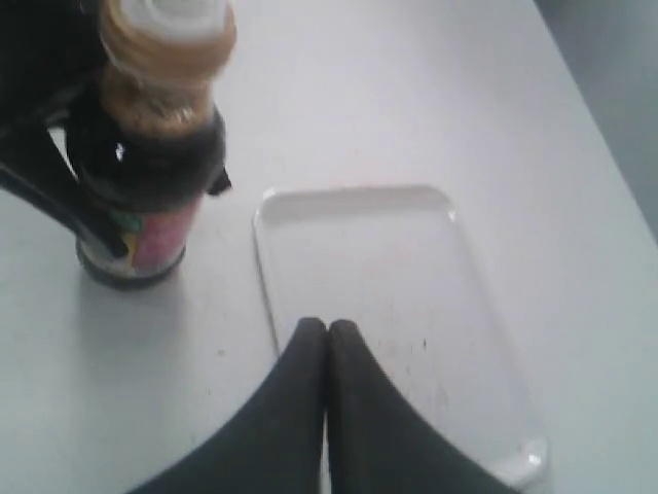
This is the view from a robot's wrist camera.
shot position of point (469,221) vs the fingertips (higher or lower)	Higher
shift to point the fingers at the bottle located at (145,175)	Left 7.3 centimeters, up 1.8 centimeters
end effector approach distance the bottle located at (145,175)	10.1 centimeters
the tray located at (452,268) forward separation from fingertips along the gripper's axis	29.4 centimeters
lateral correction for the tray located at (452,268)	Right
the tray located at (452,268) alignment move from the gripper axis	Right 11.2 centimeters, down 11.6 centimeters
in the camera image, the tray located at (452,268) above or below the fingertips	Above
